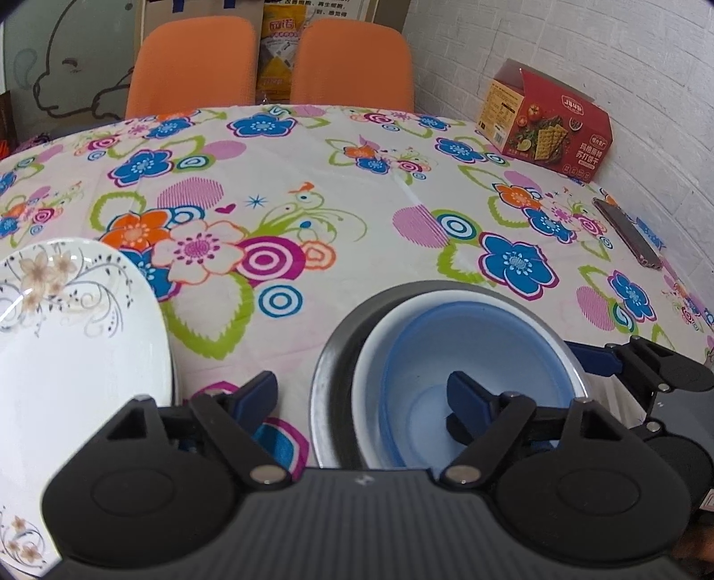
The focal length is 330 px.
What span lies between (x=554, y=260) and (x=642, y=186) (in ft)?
1.254

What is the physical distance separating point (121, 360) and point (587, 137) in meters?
0.679

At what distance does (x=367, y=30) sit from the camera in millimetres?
733

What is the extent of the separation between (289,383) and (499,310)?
0.365ft

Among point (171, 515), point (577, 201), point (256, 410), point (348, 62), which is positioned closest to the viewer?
point (171, 515)

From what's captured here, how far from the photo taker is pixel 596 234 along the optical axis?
37.5cm

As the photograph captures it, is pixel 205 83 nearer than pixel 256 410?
No

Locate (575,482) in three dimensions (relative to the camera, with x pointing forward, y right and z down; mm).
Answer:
(50, 42, 38)

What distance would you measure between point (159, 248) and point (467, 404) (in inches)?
8.81

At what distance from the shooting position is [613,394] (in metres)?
0.199

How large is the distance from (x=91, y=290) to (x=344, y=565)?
0.612ft

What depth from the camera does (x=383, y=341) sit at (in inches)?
5.08

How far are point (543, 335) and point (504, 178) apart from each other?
1.110ft

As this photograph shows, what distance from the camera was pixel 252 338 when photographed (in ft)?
0.584

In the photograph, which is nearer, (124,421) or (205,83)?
(124,421)

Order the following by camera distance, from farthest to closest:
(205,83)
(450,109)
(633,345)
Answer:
(450,109)
(205,83)
(633,345)

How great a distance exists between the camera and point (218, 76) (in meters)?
0.642

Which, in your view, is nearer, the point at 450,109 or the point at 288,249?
the point at 288,249

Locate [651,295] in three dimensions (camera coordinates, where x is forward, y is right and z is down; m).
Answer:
(0.314, 0.366, -0.002)

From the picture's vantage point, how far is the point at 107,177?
0.832 ft

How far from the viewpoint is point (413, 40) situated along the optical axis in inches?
40.02

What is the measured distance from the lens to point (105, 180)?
250mm

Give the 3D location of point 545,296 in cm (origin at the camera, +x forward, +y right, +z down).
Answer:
(25.7, 15.2, 0.0)
